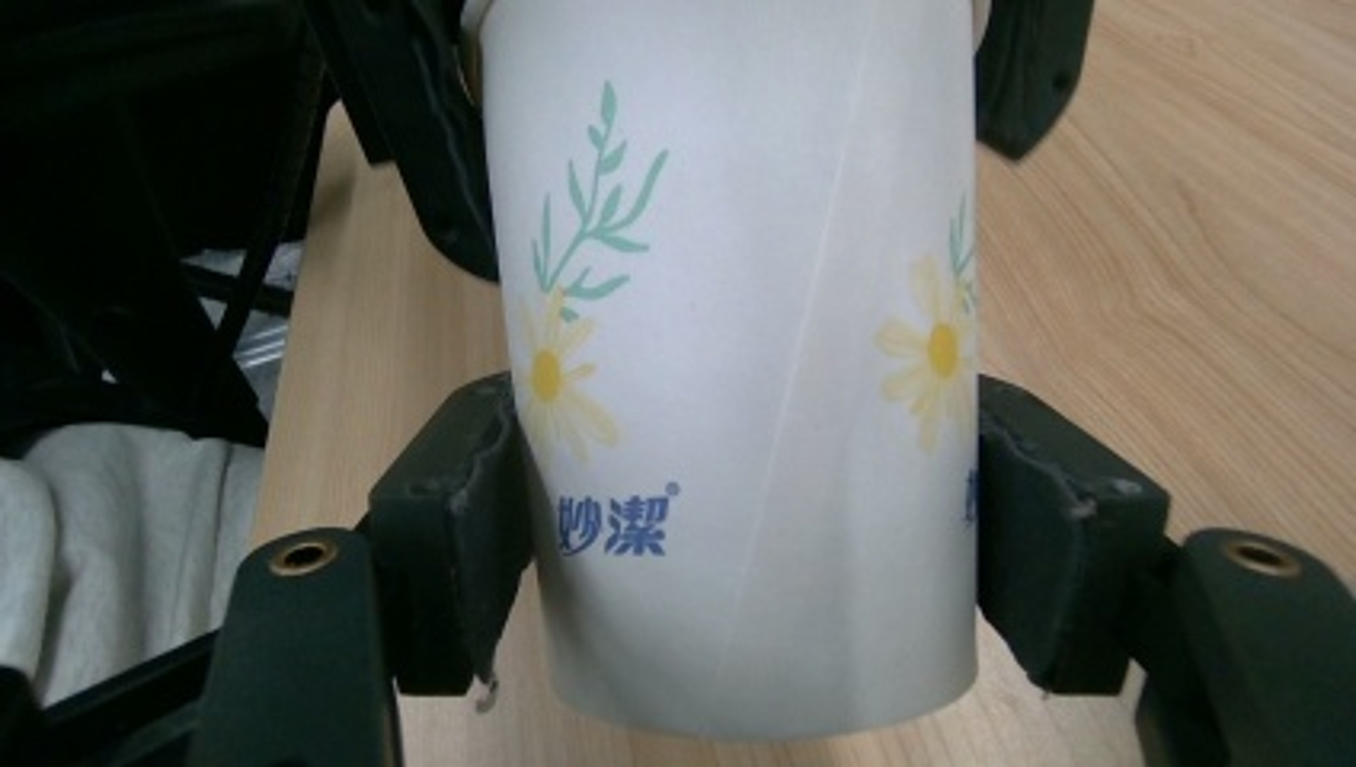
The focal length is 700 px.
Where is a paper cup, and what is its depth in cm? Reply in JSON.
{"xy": [730, 139], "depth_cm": 6.1}
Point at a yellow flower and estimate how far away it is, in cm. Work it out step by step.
Position in the image: (935, 381)
Opposite edges: (925, 260), (925, 449)
Size in pixels = 449 - 260 = 189 px
Real size: about 1.8 cm
Depth = focal length * real size / size in pixels = 700 * 1.8 / 189 = 6.7 cm
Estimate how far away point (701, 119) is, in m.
0.061
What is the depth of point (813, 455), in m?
0.065
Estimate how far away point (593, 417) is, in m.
0.069
